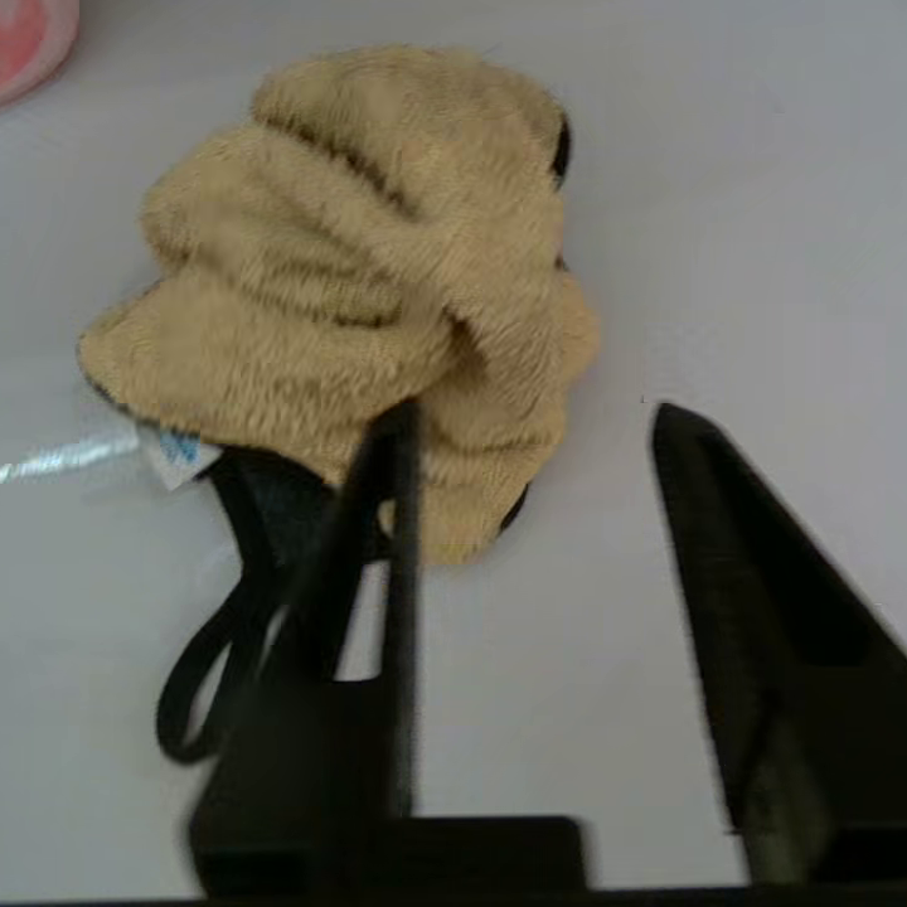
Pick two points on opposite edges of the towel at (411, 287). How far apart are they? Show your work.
Physical span ≈ 10.9 cm
Edge pixels: (172, 169), (583, 372)
Span in the image = sqrt((583 - 172)^2 + (372 - 169)^2) = 458 px
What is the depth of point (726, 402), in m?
0.246
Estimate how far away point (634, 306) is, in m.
0.250
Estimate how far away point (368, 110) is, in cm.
16.3
